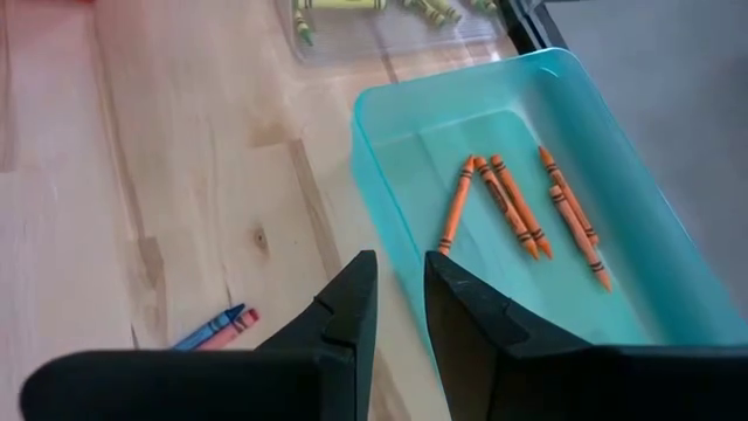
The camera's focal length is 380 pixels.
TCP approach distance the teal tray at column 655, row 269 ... 15.1 cm
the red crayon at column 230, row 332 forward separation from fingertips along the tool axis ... 9.3 cm
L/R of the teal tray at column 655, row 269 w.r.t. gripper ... right
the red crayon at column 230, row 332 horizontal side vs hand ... left
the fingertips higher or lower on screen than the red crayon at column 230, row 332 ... higher
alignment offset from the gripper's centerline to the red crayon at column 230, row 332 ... left by 9.5 cm; down by 9.6 cm
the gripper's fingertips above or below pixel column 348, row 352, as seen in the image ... above
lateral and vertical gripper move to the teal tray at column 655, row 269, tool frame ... right by 20.1 cm; down by 8.5 cm
